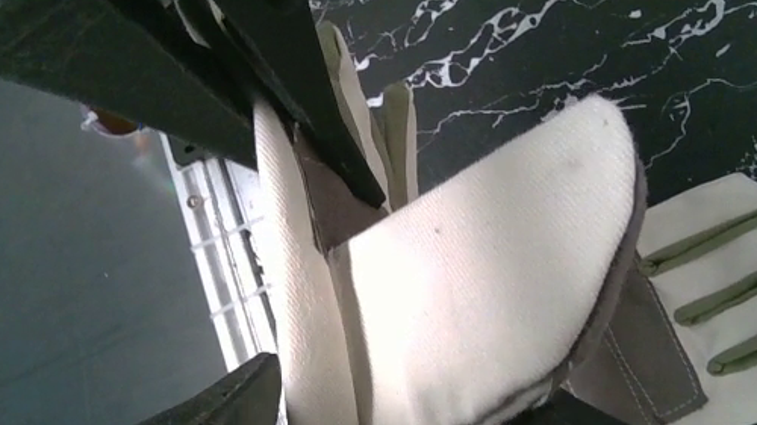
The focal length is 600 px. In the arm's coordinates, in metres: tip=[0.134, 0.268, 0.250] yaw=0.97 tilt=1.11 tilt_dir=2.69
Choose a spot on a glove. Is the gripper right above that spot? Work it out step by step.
Glove: at (724, 339)
Spot straight below the gripper: (387, 364)
Offset right in the image ≈ 0.127 m
Offset up in the image ≈ 0.030 m
Image right, in the arm's axes = (cos(yaw), sin(yaw)) = (cos(0.97), sin(0.97)) = (0.565, 0.825)
Image up, in the arm's axes = (-sin(yaw), cos(yaw)) = (-0.825, 0.565)
Move = offset right × image right + offset up × image up = 0.127 × (0.565, 0.825) + 0.030 × (-0.825, 0.565) = (0.047, 0.122) m
Target = tip + move = (0.134, 0.268) + (0.047, 0.122) = (0.181, 0.390) m
Length of the move = √(0.047² + 0.122²) = 0.131 m
Lined up (within 0.02 m)? 0.131 ≥ 0.02, so no
